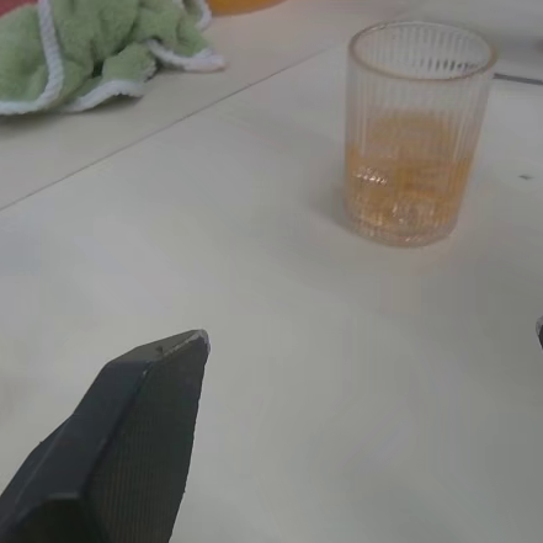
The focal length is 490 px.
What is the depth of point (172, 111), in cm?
36.6
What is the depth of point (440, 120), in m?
0.220
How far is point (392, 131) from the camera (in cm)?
22.5
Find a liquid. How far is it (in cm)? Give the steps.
Pixel: (408, 175)
Opposite edges: (346, 178), (467, 178)
Span in pixels = 467 - 346 = 121 px
Actual span: about 6.3 cm
Distance from the camera = focal length * actual span / span in pixels = 490 * 6.3 / 121 = 25.5 cm
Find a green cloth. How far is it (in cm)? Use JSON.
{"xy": [54, 54], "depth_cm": 34.6}
